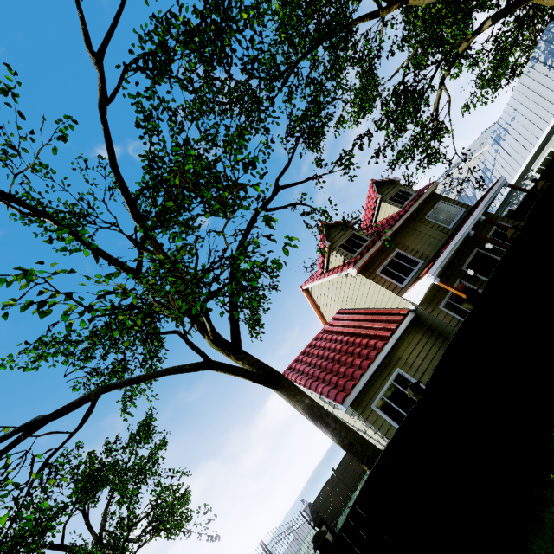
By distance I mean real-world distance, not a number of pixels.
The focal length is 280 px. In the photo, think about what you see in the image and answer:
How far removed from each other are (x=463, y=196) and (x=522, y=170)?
696cm

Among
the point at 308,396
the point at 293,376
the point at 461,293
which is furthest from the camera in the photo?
the point at 293,376

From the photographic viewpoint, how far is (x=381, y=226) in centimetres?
1586

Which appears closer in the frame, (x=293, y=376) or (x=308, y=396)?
(x=308, y=396)

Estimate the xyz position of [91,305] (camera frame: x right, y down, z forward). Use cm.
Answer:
(-318, 48, 474)

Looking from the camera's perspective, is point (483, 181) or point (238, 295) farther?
point (483, 181)

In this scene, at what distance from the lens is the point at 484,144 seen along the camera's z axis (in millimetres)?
25094

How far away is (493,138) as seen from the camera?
910 inches

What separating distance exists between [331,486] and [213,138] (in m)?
24.7

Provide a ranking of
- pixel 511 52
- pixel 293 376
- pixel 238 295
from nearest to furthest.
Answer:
pixel 238 295 → pixel 293 376 → pixel 511 52

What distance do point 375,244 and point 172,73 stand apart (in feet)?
36.3

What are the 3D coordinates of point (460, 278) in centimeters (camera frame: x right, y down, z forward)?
(831, 6, 1258)

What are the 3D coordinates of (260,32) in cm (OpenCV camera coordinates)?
(-51, -781, 885)

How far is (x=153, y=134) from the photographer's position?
8.38 meters

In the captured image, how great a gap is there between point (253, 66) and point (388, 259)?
981cm

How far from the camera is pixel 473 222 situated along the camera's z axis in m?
12.0

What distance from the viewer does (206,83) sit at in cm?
892

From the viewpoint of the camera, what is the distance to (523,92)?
65.7 ft

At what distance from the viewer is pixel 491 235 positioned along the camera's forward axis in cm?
1408

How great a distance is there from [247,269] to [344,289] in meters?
10.9

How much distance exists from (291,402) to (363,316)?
735 centimetres

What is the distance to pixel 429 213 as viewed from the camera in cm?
1540

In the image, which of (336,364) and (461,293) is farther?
(336,364)
